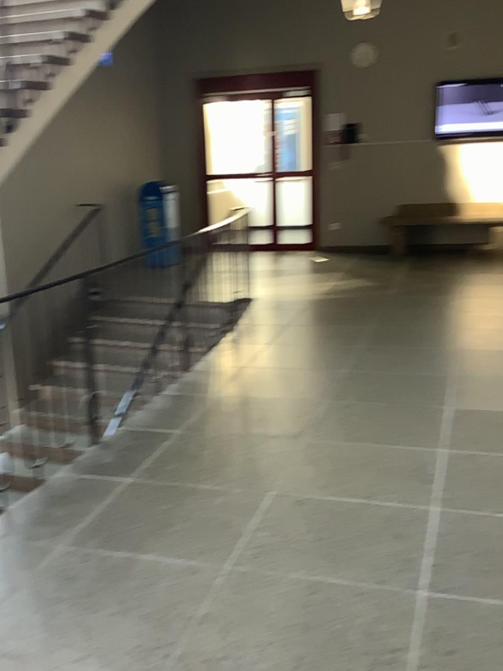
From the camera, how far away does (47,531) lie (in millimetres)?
3331

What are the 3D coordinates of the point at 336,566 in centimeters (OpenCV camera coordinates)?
(30, 84, 302)

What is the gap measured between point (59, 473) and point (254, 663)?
1.72 meters

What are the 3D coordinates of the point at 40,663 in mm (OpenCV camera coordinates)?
(-641, 994, 2473)

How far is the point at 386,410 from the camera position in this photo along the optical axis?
186 inches

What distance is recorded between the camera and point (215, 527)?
335cm

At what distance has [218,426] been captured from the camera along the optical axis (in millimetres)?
4524

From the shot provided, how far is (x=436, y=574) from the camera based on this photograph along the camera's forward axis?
2.94 meters

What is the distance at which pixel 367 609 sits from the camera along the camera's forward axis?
2.74 m

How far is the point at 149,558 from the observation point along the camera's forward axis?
10.2 feet

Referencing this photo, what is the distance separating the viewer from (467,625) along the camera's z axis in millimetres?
2634

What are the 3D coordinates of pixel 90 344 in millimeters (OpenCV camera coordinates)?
(-910, 51, 4643)

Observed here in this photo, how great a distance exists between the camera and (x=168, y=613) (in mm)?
2733
